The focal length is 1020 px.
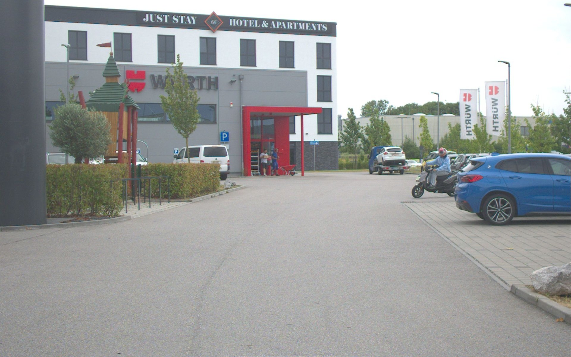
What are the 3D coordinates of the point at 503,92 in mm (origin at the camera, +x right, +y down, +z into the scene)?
(15705, -5870, 72824)

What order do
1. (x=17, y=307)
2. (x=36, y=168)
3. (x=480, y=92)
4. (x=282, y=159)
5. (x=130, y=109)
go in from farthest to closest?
(x=480, y=92) → (x=282, y=159) → (x=130, y=109) → (x=36, y=168) → (x=17, y=307)

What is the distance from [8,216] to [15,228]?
1401mm

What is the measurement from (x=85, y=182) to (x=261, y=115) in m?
46.1

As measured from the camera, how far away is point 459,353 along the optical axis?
26.4 feet

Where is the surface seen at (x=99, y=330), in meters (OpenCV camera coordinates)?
(-1.63, 1.37, 9.05)

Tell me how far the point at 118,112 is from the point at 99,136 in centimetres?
668

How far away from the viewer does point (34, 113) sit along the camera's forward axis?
2090 cm

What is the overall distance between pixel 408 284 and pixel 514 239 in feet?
22.3

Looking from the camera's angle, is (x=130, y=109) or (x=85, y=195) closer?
(x=85, y=195)

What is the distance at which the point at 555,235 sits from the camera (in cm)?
1927

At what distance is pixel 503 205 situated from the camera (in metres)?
21.8

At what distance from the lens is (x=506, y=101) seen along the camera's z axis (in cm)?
7274

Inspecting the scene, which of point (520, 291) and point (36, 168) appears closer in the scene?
point (520, 291)

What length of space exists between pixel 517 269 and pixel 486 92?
2643 inches

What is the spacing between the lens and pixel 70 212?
22763 millimetres

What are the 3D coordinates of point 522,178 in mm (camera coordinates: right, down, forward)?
(5085, 83, 21681)

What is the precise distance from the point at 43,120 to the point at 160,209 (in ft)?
20.2

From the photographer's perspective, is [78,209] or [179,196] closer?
[78,209]

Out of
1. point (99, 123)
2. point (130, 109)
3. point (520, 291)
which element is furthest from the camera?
point (130, 109)

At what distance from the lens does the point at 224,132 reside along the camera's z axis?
207 ft

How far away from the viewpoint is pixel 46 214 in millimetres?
20913

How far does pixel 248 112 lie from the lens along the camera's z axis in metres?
63.7
